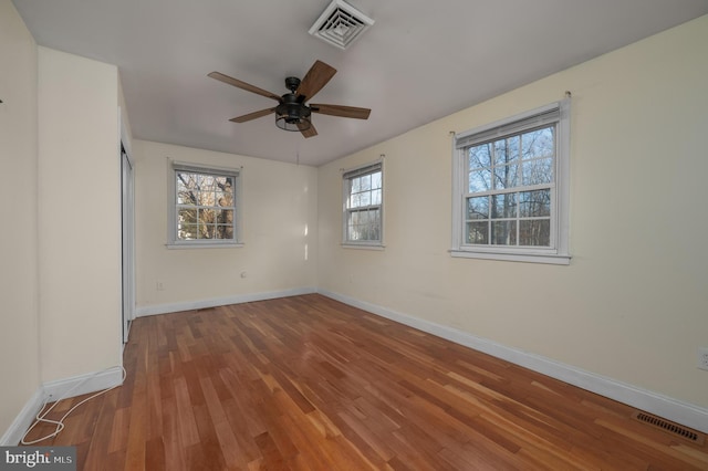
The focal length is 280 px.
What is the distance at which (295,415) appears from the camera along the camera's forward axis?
188 cm

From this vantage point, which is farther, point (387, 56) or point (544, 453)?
point (387, 56)

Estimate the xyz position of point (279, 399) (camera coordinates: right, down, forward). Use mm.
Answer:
(-541, 1189, 2049)

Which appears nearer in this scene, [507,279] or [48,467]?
[48,467]

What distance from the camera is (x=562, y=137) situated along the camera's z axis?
234 cm

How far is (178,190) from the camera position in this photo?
4.36 meters

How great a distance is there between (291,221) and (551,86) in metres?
4.30

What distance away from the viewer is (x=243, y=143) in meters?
4.22

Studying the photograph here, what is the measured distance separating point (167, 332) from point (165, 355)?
746mm

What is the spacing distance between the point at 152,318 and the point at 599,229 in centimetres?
518

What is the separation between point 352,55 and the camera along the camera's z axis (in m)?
2.14

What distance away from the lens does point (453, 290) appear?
318 centimetres

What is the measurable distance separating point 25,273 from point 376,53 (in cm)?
279

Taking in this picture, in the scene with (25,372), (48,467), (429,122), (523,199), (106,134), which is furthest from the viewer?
(429,122)

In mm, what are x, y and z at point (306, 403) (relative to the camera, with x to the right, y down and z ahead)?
(-334, 1190, 2010)

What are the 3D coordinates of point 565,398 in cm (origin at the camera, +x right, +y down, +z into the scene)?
(156, 120, 208)

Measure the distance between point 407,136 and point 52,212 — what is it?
3539 millimetres

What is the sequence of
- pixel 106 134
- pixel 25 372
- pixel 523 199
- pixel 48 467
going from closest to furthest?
1. pixel 48 467
2. pixel 25 372
3. pixel 106 134
4. pixel 523 199

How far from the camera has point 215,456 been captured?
1.52 m

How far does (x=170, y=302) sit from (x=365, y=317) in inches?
115

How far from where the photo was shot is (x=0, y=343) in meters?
1.50

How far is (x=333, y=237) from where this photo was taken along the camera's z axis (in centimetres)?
525

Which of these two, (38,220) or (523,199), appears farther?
(523,199)
